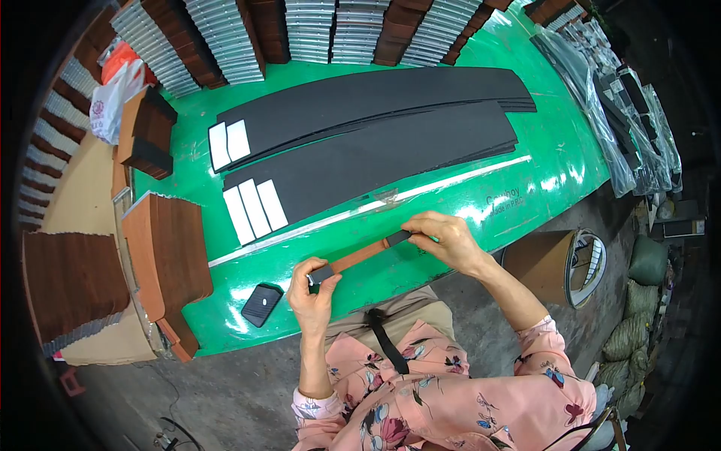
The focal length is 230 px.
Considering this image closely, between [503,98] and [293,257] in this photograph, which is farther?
[503,98]

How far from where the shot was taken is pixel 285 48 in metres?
0.313

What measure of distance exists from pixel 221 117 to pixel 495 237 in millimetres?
564

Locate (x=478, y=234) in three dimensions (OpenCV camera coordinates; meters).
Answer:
(0.202, 0.015, 0.400)

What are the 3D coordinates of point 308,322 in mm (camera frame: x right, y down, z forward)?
(-84, 129, 282)

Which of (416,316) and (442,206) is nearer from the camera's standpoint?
(442,206)

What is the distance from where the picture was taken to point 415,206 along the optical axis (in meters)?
0.379

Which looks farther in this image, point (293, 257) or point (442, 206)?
point (442, 206)

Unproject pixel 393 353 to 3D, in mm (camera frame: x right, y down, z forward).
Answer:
(40, 229, 371)

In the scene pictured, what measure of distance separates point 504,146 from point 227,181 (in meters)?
0.525

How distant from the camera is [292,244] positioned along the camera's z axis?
340mm

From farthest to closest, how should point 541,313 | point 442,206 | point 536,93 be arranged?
point 536,93, point 442,206, point 541,313

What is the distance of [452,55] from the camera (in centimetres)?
38.4

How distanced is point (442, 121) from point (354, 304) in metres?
0.338

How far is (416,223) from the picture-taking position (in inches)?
11.94

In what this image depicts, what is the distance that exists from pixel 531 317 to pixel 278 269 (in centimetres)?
40.4

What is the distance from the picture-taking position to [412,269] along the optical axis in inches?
14.63

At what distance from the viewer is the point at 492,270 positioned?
0.280 meters

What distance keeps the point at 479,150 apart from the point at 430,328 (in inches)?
14.43

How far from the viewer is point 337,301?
1.132 feet

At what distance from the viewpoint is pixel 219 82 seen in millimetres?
319

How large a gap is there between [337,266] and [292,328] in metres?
0.148

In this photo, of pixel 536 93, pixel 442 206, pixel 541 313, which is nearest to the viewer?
pixel 541 313
